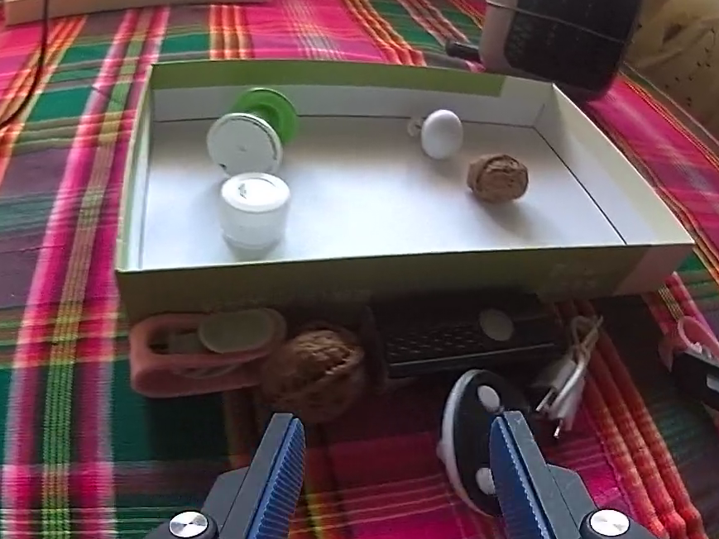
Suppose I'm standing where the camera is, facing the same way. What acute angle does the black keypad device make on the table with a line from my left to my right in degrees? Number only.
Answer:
12
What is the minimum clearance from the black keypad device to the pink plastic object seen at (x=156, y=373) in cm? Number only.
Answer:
2.8
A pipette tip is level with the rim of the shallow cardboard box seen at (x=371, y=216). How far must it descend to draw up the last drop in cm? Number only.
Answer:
3.4
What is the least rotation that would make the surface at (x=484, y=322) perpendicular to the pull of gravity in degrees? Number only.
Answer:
3
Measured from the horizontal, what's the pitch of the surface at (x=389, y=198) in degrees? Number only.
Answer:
0
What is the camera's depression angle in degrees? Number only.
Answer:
45
